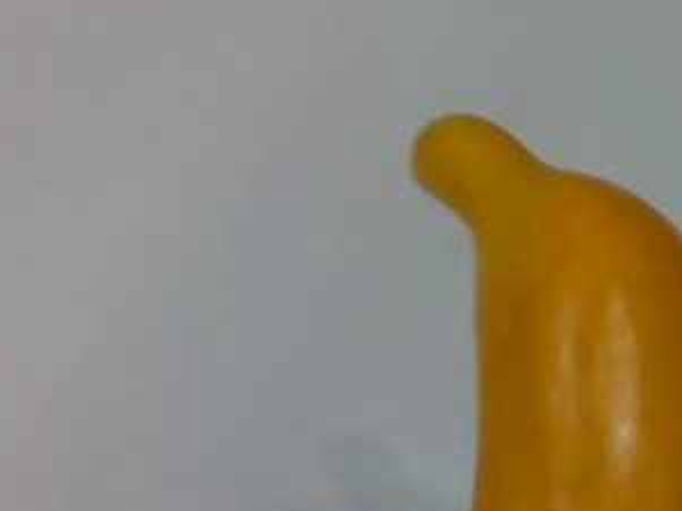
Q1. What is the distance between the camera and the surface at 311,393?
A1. 14.7 inches

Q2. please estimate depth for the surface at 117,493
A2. 14.5 inches

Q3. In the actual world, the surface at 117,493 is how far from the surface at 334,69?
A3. 7.4 inches

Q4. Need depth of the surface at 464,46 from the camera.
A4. 18.8 inches

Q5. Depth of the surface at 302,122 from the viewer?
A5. 18.7 inches

